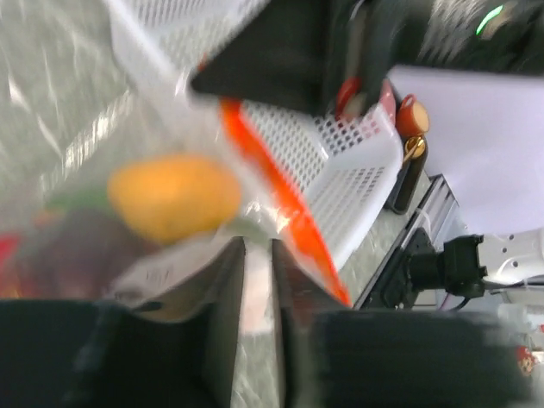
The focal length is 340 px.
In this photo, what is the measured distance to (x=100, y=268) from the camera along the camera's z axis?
29.7cm

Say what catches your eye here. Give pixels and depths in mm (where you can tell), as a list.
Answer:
- thin orange-red zipper (281, 204)
- smooth mango (173, 197): 208 mm

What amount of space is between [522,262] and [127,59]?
530 millimetres

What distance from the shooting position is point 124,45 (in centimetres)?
31.8

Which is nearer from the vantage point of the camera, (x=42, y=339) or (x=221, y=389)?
(x=42, y=339)

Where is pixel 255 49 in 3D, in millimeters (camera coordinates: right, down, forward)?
(-8, -76, 167)

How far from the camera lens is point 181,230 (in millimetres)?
212

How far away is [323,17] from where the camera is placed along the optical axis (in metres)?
0.15

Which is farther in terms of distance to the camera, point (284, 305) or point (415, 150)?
point (415, 150)

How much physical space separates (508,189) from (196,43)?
0.69 m

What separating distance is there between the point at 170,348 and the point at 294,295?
42 millimetres

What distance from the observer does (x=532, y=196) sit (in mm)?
691

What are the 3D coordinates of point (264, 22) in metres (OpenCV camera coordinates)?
(-0.004, -0.085, 0.159)

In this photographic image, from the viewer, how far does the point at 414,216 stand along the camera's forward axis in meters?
0.66

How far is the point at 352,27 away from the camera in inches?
5.50

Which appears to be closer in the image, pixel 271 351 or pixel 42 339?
pixel 42 339

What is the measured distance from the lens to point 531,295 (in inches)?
27.69

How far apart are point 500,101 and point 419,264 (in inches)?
13.91
